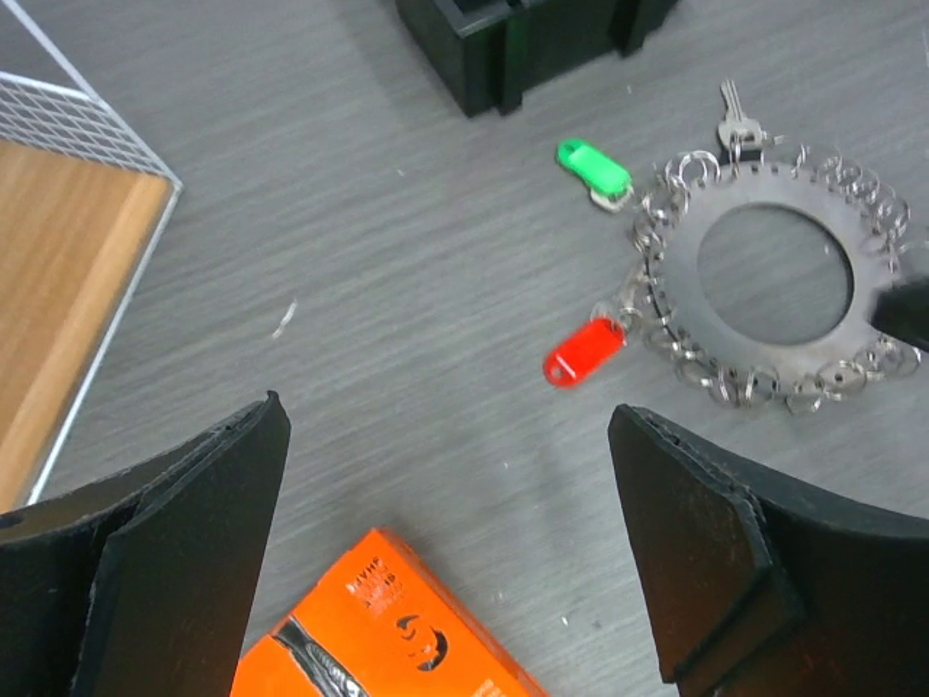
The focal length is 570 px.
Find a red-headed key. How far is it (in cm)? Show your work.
Position in the image: (598, 340)
Edge pixels: (549, 381), (617, 325)
Size in pixels = sqrt((617 - 549)^2 + (381 - 325)^2) = 88 px
Physical size: about 4.8 cm
Depth = focal length * physical size / size in pixels = 570 * 4.8 / 88 = 31.1 cm
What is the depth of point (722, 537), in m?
0.089
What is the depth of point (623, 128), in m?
0.346
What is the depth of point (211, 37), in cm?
37.9
